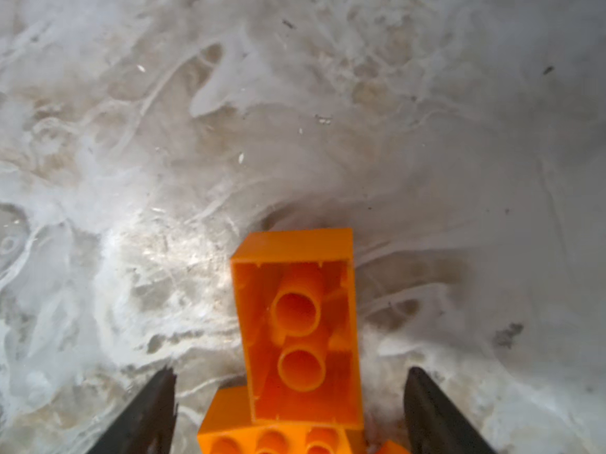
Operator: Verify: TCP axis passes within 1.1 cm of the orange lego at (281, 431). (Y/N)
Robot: N
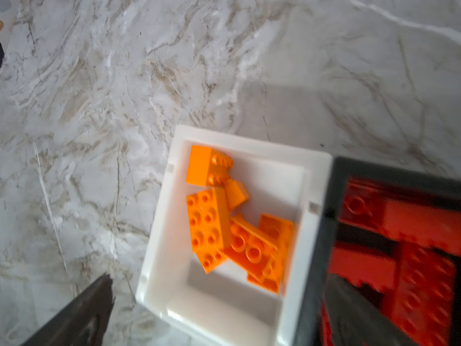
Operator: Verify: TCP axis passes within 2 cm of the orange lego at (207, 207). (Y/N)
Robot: N
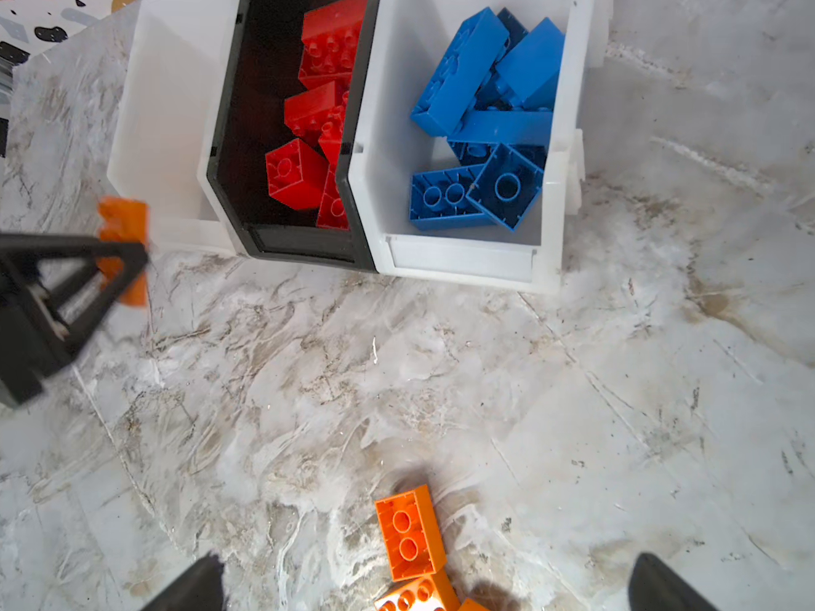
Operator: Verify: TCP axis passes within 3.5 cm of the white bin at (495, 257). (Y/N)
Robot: N
